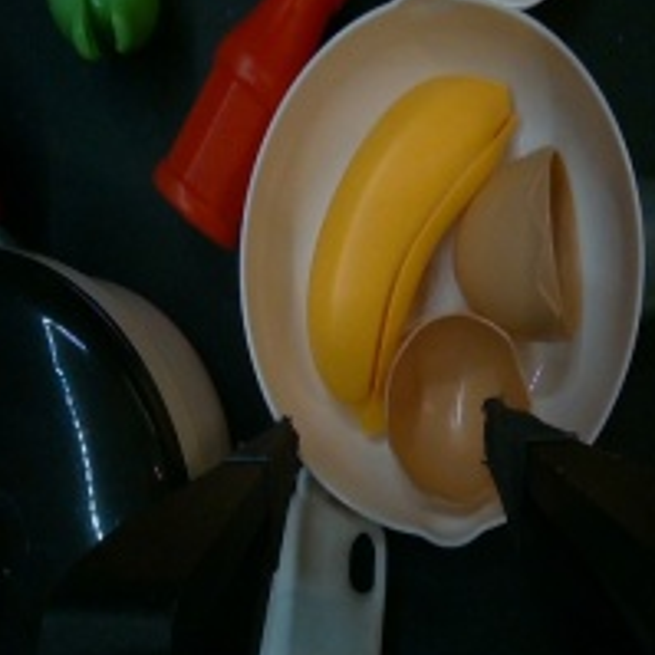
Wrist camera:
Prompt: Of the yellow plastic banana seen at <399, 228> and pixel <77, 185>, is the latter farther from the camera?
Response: yes

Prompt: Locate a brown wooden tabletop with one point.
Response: no brown wooden tabletop visible

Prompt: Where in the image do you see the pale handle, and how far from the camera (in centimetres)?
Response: <320, 640>, 15.9 cm

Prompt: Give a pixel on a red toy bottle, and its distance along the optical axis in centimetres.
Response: <245, 97>, 15.4 cm

